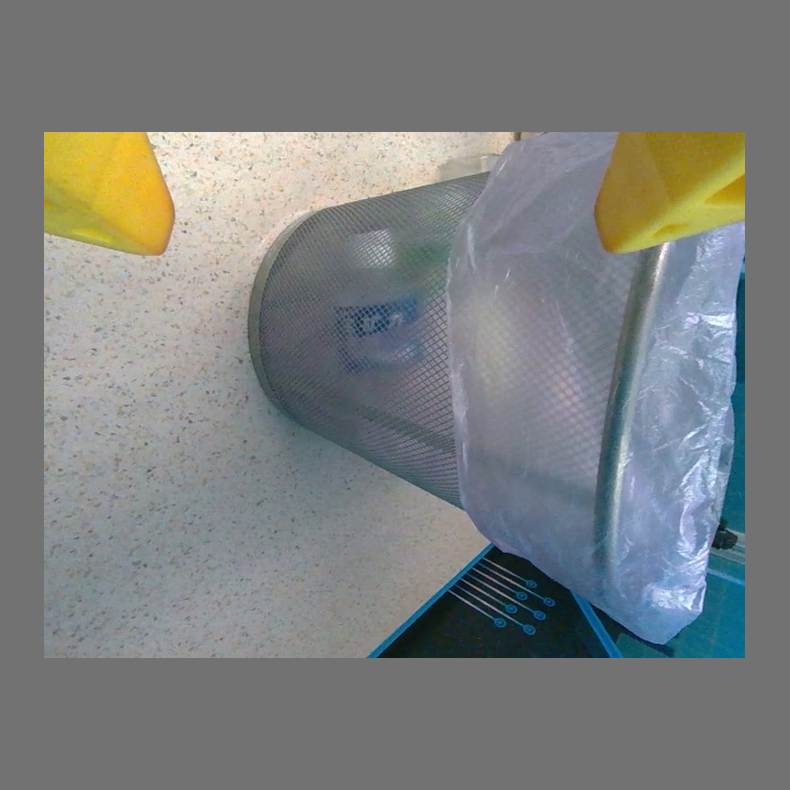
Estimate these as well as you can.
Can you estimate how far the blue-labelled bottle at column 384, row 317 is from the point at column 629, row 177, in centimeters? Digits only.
16
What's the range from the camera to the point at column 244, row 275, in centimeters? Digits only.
33
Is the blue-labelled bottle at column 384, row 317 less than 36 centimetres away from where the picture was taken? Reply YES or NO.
YES
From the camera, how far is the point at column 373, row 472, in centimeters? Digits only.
49
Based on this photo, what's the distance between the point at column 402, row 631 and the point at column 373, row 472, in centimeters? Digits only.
29
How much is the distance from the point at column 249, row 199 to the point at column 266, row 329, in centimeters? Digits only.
10
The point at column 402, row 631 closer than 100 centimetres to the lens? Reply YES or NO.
YES
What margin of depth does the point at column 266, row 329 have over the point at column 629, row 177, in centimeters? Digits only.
24
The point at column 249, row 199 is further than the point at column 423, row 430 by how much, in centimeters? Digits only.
8
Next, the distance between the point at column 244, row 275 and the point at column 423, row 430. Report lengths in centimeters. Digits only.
19
